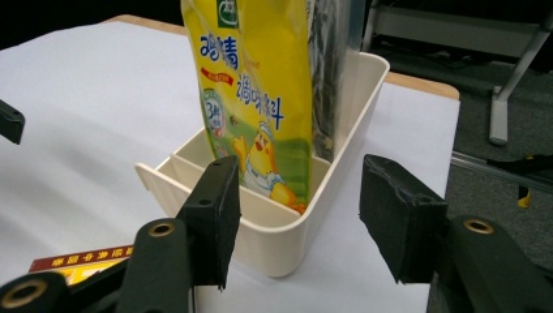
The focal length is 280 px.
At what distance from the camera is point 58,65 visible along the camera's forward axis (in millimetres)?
491

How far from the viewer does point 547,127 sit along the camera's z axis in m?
1.396

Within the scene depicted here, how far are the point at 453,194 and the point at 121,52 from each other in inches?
47.07

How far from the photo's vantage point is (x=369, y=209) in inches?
3.62

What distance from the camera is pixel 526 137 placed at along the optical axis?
52.99 inches

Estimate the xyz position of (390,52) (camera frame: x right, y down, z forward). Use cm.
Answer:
(80.1, -72.5, 197.5)

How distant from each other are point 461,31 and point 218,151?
1.692m

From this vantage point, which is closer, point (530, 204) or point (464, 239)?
point (464, 239)

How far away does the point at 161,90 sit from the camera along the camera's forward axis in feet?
1.411

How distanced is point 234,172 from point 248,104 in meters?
0.106

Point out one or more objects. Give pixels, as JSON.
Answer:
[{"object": "bin", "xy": [281, 222]}]

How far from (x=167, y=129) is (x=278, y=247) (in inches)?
10.08

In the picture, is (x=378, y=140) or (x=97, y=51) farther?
(x=97, y=51)

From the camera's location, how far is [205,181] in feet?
0.278

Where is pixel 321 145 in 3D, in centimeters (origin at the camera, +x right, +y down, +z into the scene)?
(3.8, -0.9, 23.7)

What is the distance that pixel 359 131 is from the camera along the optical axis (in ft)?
0.785

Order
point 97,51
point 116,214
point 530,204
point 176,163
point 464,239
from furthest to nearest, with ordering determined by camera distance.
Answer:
point 530,204
point 97,51
point 116,214
point 176,163
point 464,239

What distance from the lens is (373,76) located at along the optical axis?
0.296 meters
